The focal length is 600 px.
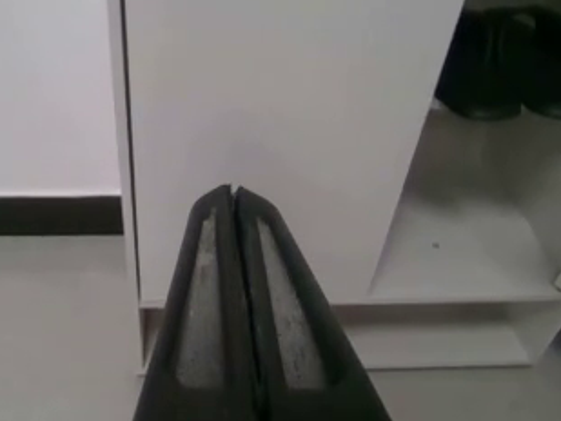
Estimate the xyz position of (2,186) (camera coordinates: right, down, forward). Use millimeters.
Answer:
(-398, -36, 796)

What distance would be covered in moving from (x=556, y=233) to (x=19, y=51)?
26.85 inches

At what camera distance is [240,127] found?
506 mm

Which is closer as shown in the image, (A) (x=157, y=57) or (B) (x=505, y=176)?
(A) (x=157, y=57)

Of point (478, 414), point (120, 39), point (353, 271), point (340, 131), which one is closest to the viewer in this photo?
point (120, 39)

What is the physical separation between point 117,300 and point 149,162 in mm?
354

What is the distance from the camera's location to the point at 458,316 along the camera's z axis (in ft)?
2.841

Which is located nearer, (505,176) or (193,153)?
(193,153)

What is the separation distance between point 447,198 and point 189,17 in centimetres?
49.2

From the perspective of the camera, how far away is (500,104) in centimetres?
59.7

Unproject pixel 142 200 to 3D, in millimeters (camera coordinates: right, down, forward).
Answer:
(-130, -10, 537)

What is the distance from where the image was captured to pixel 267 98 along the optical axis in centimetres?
49.3

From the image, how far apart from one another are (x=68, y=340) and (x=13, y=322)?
8.1 cm

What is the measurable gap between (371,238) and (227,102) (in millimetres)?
220

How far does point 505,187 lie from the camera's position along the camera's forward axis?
0.846 meters

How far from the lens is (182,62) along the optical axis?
1.501 ft

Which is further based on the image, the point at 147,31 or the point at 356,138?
the point at 356,138

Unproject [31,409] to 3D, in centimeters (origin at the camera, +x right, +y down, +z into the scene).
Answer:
(-30.1, 24.0, 66.7)

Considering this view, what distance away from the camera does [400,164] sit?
56.0cm

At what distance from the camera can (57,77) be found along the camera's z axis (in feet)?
2.351

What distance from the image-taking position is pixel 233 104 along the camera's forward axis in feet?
1.609

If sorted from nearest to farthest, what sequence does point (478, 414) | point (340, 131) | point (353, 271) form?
point (340, 131) < point (353, 271) < point (478, 414)

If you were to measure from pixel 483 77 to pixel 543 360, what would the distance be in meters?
0.443
